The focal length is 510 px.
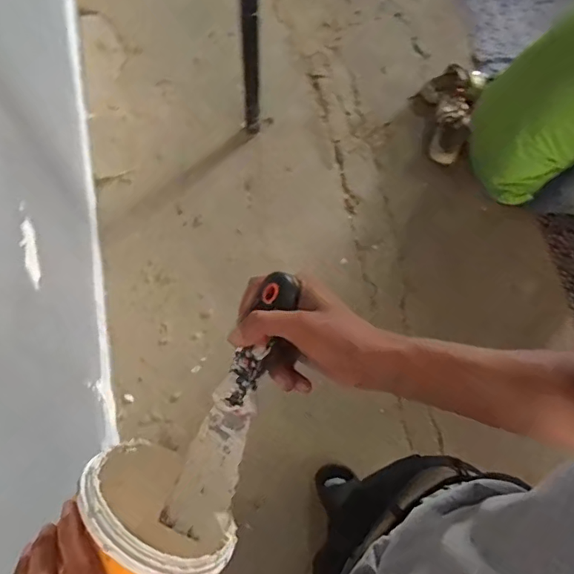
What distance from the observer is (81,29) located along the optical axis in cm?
189.7

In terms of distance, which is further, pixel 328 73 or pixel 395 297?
pixel 328 73

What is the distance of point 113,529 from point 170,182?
4.971ft

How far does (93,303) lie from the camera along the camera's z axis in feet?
4.589

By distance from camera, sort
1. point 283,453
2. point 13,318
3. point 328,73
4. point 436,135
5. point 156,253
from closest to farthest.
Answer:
point 13,318 → point 283,453 → point 156,253 → point 436,135 → point 328,73

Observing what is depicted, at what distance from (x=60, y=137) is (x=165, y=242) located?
0.428 meters

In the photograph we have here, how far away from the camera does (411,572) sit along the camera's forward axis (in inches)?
15.37

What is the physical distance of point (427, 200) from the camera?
170.0cm

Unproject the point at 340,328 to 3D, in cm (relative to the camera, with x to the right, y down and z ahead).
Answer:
(4.0, 3.1, 38.7)

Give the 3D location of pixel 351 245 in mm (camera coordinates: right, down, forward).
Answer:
(214, -136, 1683)

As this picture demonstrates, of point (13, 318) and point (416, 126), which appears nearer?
point (13, 318)

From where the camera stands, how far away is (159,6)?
2106 mm

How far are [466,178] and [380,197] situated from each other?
1.246 ft

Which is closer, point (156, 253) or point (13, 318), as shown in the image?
point (13, 318)

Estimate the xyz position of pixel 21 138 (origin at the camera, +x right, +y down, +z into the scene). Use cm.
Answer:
(-57.0, -31.9, 109.1)

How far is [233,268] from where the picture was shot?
1643 mm

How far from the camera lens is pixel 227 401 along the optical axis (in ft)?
1.257

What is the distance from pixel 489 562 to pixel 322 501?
1.170 meters

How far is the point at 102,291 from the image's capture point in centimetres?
148.5

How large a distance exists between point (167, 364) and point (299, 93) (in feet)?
3.927

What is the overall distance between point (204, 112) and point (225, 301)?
691 mm

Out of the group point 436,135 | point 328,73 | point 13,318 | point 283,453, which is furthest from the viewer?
point 328,73

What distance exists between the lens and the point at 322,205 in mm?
1730
